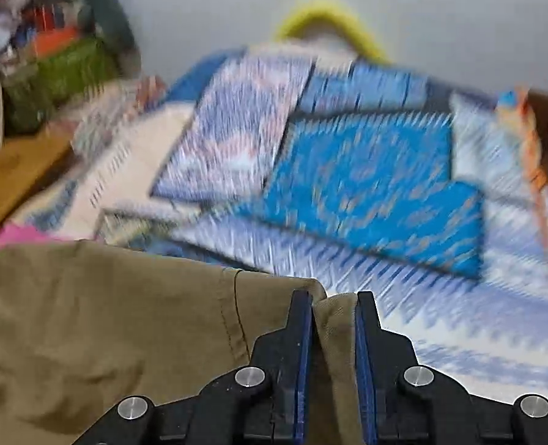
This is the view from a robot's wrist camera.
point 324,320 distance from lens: 13.1cm
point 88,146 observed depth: 90.0cm
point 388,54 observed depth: 129.6cm
